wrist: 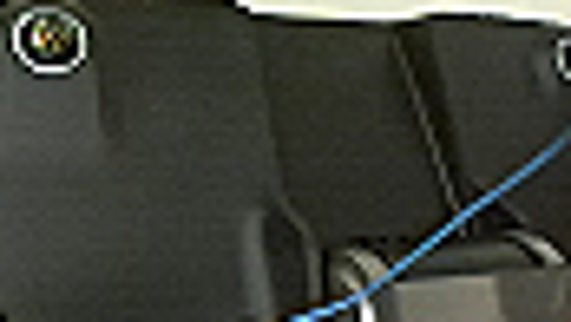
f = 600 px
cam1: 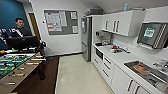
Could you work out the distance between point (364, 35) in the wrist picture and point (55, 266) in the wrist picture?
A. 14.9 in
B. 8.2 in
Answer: A
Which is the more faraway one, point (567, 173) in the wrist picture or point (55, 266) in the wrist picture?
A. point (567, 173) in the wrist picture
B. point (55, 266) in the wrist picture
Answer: A
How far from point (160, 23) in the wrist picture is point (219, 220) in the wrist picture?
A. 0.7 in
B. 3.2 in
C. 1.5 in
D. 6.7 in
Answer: D
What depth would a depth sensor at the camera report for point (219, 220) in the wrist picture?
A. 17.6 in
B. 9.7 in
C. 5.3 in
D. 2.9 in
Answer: A
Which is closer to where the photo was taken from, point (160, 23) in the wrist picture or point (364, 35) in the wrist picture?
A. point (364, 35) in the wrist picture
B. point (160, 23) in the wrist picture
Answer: B
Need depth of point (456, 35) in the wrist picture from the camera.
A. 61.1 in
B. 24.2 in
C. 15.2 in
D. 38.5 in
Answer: B
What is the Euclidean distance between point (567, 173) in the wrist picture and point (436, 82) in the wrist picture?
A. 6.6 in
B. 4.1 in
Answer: A
